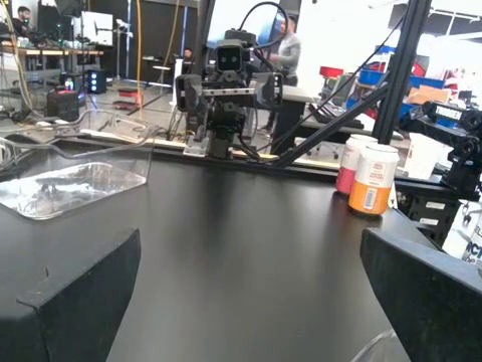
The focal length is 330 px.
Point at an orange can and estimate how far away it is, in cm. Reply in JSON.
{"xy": [380, 155], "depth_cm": 60.2}
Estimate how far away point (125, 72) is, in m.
4.244
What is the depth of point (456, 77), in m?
3.621
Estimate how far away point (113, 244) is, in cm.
8.5
